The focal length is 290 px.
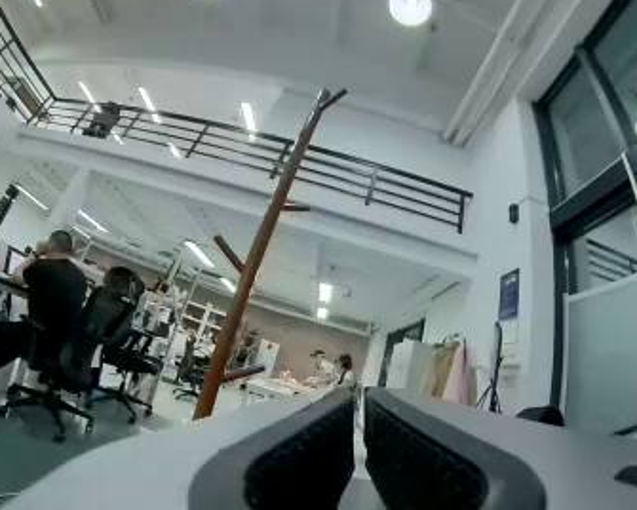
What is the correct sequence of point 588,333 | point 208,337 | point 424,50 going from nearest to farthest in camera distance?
point 588,333, point 424,50, point 208,337

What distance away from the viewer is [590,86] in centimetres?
198.5

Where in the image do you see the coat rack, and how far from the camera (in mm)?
[251,269], 601 mm

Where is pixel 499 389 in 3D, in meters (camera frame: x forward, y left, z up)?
(1.985, -1.475, -1.142)

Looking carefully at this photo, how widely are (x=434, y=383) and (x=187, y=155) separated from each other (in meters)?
4.06

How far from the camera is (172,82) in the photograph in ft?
14.27

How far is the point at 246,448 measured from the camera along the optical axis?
6.6cm

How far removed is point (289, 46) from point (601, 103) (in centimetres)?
413.0

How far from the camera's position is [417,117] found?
13.500 feet

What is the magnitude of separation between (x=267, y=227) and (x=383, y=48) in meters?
4.17

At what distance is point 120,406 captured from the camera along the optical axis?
7.661ft

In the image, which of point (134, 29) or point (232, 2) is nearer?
point (232, 2)

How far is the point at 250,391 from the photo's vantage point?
15.001 ft

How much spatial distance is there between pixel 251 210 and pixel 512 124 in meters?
3.38

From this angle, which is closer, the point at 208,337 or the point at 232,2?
the point at 232,2

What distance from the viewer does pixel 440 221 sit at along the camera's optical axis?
11.565 feet

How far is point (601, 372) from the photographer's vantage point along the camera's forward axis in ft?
4.56

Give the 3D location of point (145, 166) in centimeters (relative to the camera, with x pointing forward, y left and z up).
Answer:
(358.3, 236.6, 117.6)
